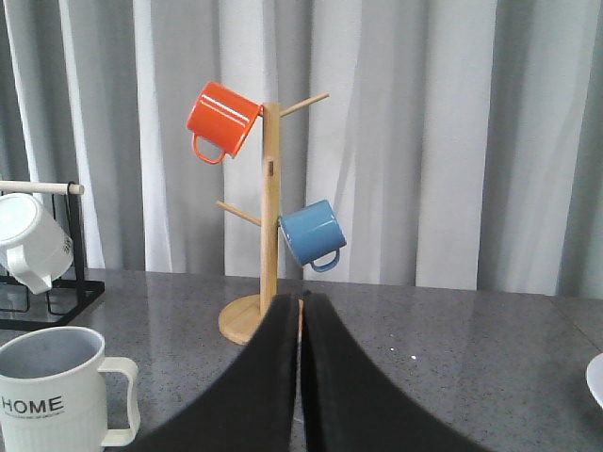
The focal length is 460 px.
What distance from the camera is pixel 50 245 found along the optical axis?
0.57m

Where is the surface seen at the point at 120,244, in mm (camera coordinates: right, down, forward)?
(-318, 49, 799)

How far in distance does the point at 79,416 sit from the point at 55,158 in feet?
1.71

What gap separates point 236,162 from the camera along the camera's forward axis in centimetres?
72.5

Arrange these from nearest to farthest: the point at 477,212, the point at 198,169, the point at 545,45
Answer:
1. the point at 545,45
2. the point at 477,212
3. the point at 198,169

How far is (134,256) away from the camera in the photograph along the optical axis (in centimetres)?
81.2

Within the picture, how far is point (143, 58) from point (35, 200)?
252 millimetres

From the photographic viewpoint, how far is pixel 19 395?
0.34 m

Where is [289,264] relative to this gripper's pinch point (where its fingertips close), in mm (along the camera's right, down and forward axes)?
(-26, 48, 646)

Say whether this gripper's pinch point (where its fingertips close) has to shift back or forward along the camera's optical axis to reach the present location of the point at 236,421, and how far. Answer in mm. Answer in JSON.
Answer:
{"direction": "back", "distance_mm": 54}

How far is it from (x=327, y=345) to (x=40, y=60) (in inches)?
31.36

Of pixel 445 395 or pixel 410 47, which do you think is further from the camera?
pixel 410 47

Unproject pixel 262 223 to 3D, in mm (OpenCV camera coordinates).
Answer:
(-54, 10, 582)

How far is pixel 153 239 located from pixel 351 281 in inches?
13.24

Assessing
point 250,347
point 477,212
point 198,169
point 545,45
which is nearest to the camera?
point 250,347

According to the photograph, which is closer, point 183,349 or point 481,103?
point 183,349

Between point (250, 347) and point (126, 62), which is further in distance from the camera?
point (126, 62)

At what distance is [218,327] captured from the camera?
2.000ft

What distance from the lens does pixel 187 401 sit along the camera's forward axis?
0.47 metres

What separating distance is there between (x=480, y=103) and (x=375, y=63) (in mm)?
157

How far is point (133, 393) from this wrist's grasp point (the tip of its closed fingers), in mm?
328

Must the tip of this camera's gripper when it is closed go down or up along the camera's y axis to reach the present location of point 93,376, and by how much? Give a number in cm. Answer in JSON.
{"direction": "down", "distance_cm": 9.5}

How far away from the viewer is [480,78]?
64.4 cm

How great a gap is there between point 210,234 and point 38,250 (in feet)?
0.95

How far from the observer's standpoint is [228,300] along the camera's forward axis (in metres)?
0.68

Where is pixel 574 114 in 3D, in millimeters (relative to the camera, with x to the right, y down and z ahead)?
(372, -140, 642)

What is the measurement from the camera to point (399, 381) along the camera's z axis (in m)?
0.51
